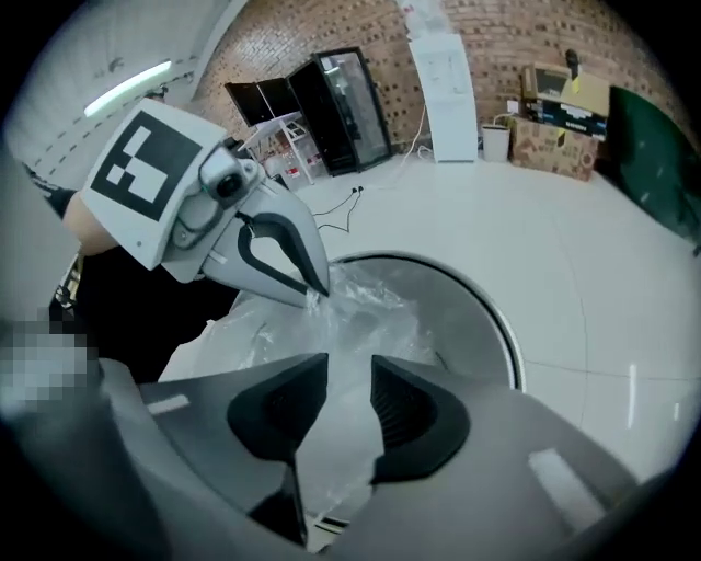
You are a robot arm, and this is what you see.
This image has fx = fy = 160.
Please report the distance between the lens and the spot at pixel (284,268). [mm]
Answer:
775 mm.
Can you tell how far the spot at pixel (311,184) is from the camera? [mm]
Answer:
1627 mm.
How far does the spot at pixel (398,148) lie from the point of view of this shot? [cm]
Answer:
132.9 cm.
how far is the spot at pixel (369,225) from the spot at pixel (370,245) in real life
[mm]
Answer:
148 mm.
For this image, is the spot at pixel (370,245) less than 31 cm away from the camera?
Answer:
No.
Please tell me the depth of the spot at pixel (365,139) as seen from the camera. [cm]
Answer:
118.7 cm.
